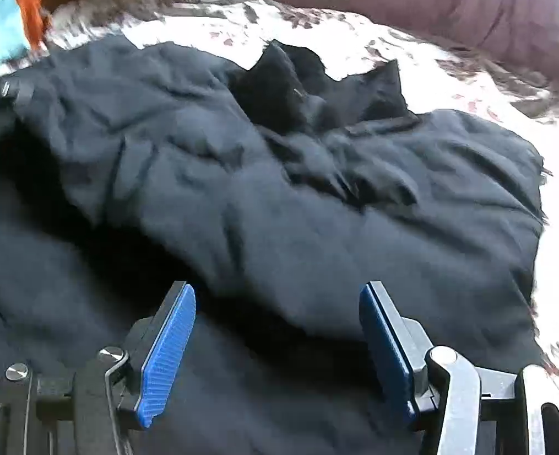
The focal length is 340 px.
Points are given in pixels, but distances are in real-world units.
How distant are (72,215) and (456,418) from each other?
25.6cm

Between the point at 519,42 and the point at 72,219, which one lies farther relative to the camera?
the point at 519,42

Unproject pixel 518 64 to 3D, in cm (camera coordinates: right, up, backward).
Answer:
(79.9, 52.3, -82.9)

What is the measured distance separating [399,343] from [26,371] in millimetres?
93

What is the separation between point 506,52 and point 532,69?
0.382 ft

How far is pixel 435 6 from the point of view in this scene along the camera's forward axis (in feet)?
2.754

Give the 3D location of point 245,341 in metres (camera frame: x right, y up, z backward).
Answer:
(-0.018, -0.063, -0.181)

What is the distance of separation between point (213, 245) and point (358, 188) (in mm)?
122

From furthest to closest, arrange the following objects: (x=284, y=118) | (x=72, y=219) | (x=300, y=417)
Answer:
(x=284, y=118)
(x=72, y=219)
(x=300, y=417)

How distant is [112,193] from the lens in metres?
0.218

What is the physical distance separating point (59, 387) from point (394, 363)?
0.082m

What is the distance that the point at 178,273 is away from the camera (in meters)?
0.202

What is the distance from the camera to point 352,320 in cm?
17.4

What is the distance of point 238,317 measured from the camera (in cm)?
18.6

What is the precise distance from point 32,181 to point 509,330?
1.194ft

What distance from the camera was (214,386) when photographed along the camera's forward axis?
0.523 ft

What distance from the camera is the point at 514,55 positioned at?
0.819 m

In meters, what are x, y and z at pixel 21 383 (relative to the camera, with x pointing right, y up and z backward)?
(-0.060, -0.038, -0.057)

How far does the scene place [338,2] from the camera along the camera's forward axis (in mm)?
985

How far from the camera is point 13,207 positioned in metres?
0.212

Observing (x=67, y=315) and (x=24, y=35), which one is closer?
(x=67, y=315)

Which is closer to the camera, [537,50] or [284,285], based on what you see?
[284,285]

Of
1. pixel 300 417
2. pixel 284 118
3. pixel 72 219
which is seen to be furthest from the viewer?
pixel 284 118
